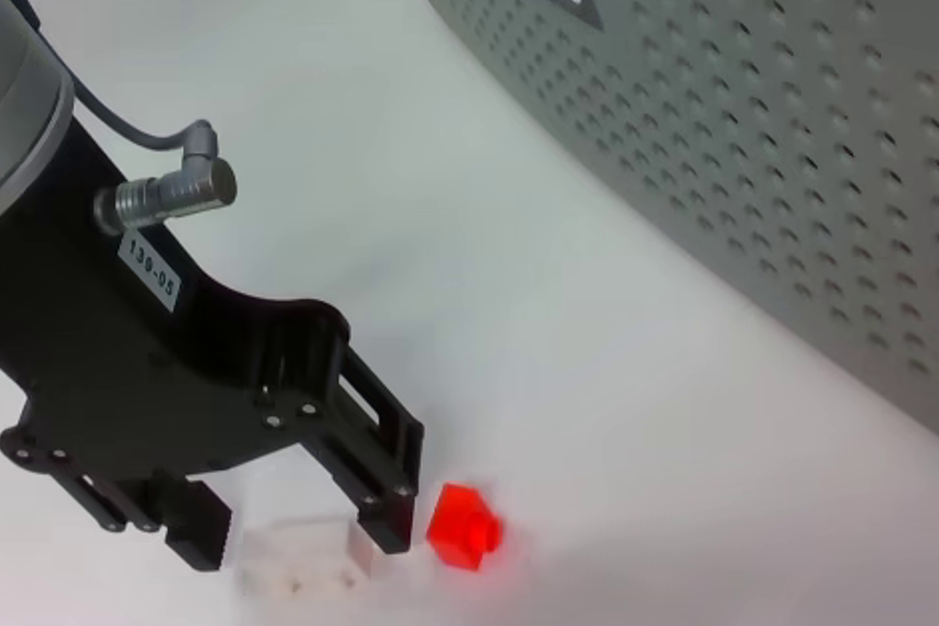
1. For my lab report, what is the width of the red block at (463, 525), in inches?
Probably around 0.7 inches.
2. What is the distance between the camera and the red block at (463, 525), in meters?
I'd estimate 0.301 meters.
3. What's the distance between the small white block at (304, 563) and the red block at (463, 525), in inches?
They're about 1.8 inches apart.
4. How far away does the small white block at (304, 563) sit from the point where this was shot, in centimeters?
The camera is 31.5 centimeters from the small white block at (304, 563).
